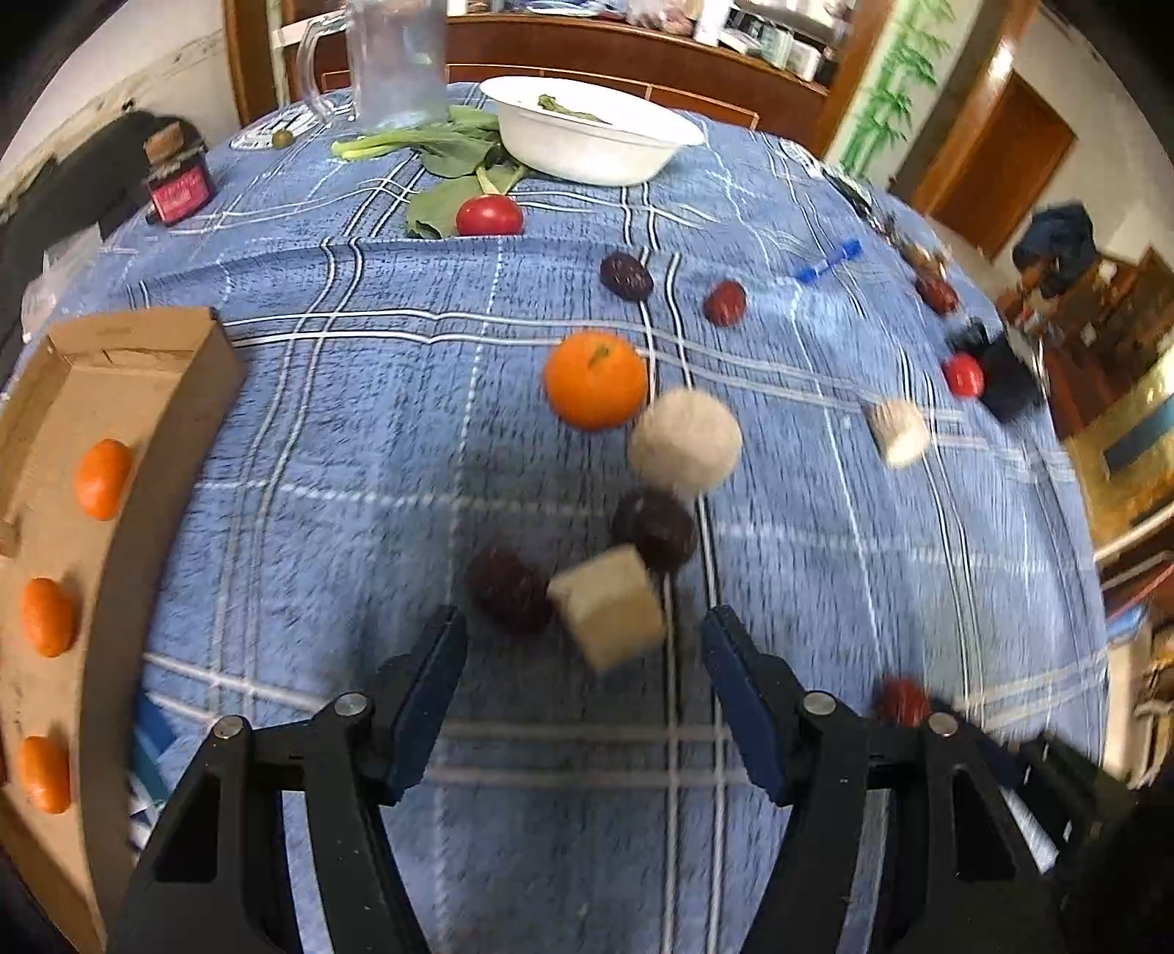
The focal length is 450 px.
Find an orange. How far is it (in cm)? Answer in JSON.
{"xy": [597, 379], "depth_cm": 14.1}
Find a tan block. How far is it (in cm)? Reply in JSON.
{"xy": [609, 606], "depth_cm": 10.9}
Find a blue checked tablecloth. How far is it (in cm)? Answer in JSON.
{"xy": [293, 454], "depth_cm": 13.9}
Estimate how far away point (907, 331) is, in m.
0.23
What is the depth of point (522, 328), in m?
0.18
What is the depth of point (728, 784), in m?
0.11
